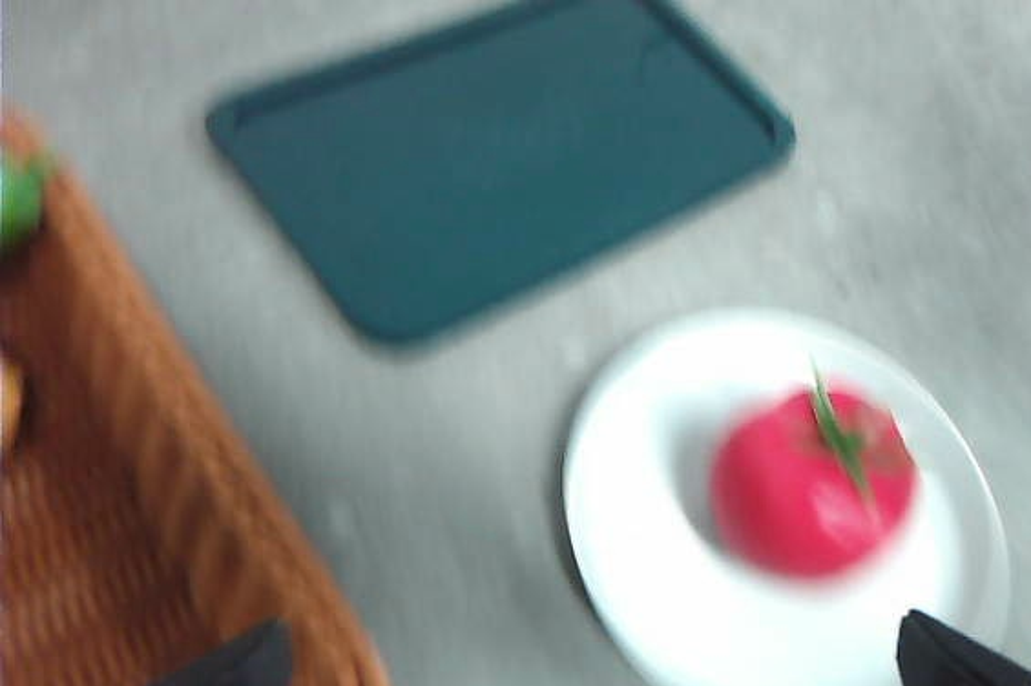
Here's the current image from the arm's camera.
Input: For a two-finger grasp, how wide is the tomato located at (812, 478)? (Unit: millimetres)
Output: 75
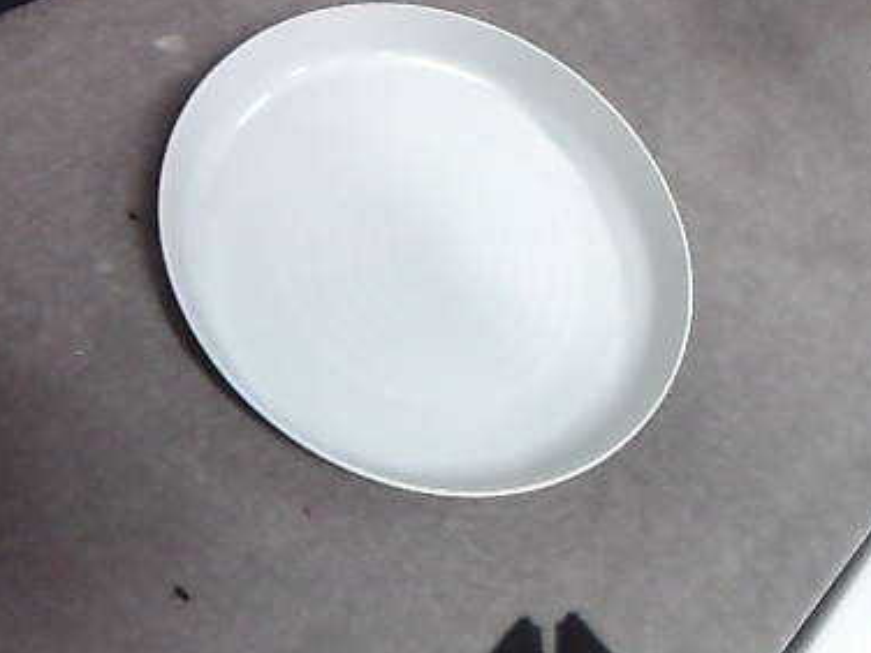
Input: For a two-finger grasp, how wide is the white plate? (Unit: millimetres)
Output: 188
